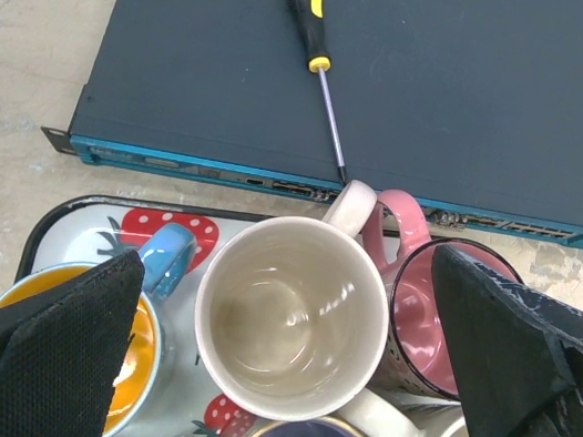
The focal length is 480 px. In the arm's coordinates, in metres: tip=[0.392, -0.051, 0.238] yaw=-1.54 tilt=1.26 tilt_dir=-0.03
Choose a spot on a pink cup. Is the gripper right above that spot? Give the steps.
Pink cup: at (413, 371)
Where the gripper would land: (245, 330)
Gap right in the picture ≈ 0.078 m
Gap up in the picture ≈ -0.030 m
Picture right, in the arm's axes = (cos(yaw), sin(yaw)) = (cos(-1.54), sin(-1.54)) = (0.031, -1.000)
Picture up, in the arm's axes = (-sin(yaw), cos(yaw)) = (1.000, 0.031)
Move = gap right × picture right + gap up × picture up = 0.078 × (0.031, -1.000) + (-0.030) × (1.000, 0.031) = (-0.028, -0.079) m
Goal = tip + move = (0.392, -0.051) + (-0.028, -0.079) = (0.364, -0.130) m
Length of the move = √((-0.028)² + (-0.079)²) = 0.084 m
Lined up (within 0.02 m)? 0.084 ≥ 0.02, so no
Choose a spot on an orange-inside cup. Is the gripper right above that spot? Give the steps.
Orange-inside cup: at (143, 358)
Where the gripper would land: (245, 330)
Gap right in the picture ≈ -0.054 m
Gap up in the picture ≈ -0.025 m
Picture right, in the arm's axes = (cos(yaw), sin(yaw)) = (cos(-1.54), sin(-1.54)) = (0.031, -1.000)
Picture up, in the arm's axes = (-sin(yaw), cos(yaw)) = (1.000, 0.031)
Move = gap right × picture right + gap up × picture up = -0.054 × (0.031, -1.000) + (-0.025) × (1.000, 0.031) = (-0.027, 0.053) m
Goal = tip + move = (0.392, -0.051) + (-0.027, 0.053) = (0.365, 0.002) m
Length of the move = √((-0.027)² + 0.053²) = 0.059 m
Lined up (within 0.02 m)? 0.059 ≥ 0.02, so no
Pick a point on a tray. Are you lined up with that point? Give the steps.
Tray: at (94, 226)
Where the gripper would land: (245, 330)
Gap right in the picture ≈ -0.114 m
Gap up in the picture ≈ 0.070 m
Picture right, in the arm's axes = (cos(yaw), sin(yaw)) = (cos(-1.54), sin(-1.54)) = (0.031, -1.000)
Picture up, in the arm's axes = (-sin(yaw), cos(yaw)) = (1.000, 0.031)
Move = gap right × picture right + gap up × picture up = -0.114 × (0.031, -1.000) + 0.070 × (1.000, 0.031) = (0.066, 0.116) m
Goal = tip + move = (0.392, -0.051) + (0.066, 0.116) = (0.458, 0.065) m
Length of the move = √(0.066² + 0.116²) = 0.133 m
Lined up (within 0.02 m)? 0.133 ≥ 0.02, so no
